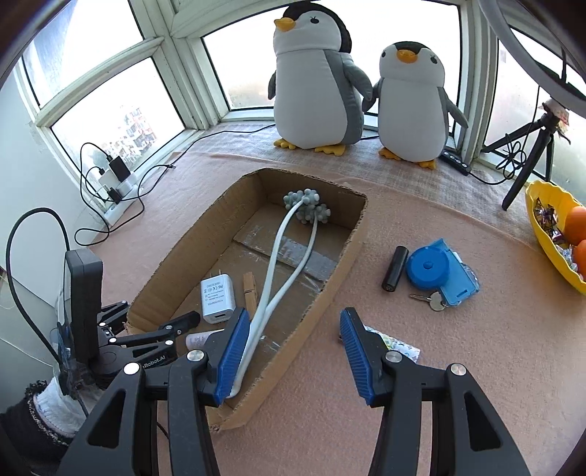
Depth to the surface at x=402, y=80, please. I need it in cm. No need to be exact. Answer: Approx. 23 centimeters.
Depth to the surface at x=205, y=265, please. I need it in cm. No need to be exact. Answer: Approx. 28 centimeters.
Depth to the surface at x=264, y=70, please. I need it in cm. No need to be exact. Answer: Approx. 44 centimeters.
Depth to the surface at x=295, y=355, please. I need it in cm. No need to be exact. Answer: Approx. 20 centimeters.
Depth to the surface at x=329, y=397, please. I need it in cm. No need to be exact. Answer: Approx. 18 centimeters.
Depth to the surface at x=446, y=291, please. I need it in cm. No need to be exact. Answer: Approx. 20 centimeters.
